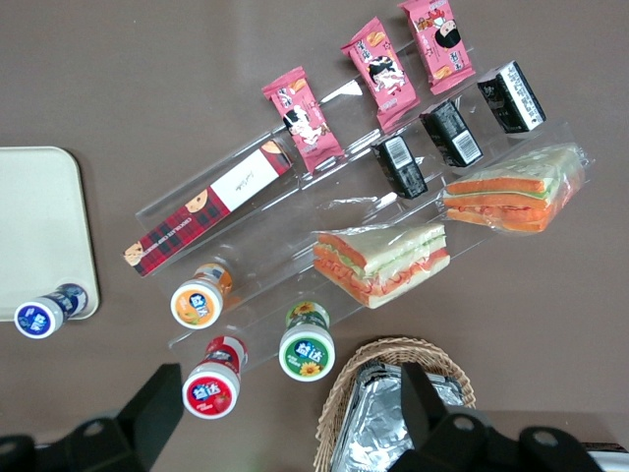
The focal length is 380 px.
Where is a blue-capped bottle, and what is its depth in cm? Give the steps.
Location: (42, 315)
Edge pixels: (44, 295), (60, 327)
Apparent size = √((60 - 44)² + (327 - 295)²) = 36 px
Actual size ≈ 4.9 cm
Depth = focal length × actual size / apparent size = 380 × 4.9 / 36 = 51.7 cm
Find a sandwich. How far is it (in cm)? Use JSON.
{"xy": [376, 263], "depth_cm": 32.6}
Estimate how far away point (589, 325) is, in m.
0.617
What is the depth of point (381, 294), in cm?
33.5
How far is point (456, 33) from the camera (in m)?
0.458
